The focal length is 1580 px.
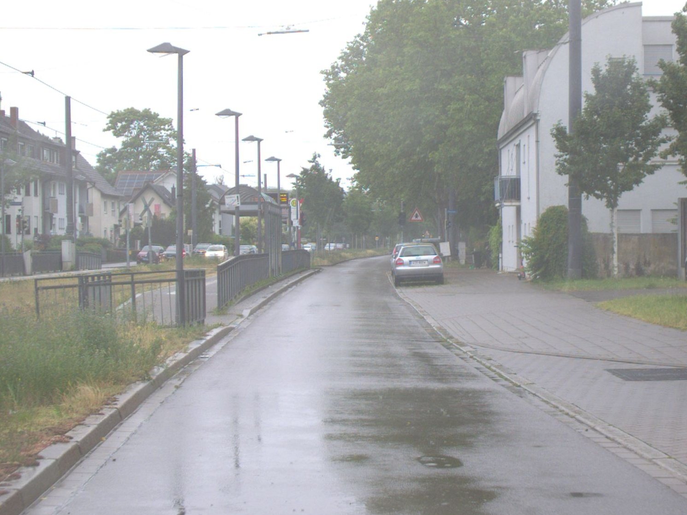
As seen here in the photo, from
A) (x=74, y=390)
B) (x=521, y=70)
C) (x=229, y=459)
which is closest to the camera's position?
(x=229, y=459)

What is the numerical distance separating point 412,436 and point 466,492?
2.61 metres

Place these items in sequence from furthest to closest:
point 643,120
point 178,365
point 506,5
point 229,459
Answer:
point 506,5, point 643,120, point 178,365, point 229,459

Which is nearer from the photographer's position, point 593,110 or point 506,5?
point 593,110

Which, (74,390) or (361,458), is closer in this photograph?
(361,458)

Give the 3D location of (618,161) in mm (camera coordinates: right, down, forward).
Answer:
(7834, -2723, 44920)

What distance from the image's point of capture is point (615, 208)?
176ft

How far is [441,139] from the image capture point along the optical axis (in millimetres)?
75047

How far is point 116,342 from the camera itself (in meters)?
15.5

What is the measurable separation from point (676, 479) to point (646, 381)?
22.7ft

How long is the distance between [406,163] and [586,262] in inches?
1162

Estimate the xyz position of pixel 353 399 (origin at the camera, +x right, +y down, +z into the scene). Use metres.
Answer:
(0.09, 1.35, 15.04)

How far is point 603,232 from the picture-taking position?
163ft

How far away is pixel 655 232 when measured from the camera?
1953 inches

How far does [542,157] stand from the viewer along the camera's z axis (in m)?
57.9

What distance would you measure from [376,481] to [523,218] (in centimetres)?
5690

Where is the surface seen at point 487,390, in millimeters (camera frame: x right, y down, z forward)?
(1497, 1371, 16440)

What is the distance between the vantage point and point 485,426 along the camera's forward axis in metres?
12.7

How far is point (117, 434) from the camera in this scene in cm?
1206

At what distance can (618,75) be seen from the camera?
46.1 m

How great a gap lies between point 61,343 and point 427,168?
62832 millimetres

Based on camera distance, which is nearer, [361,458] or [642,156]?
[361,458]

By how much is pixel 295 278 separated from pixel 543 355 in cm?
3403
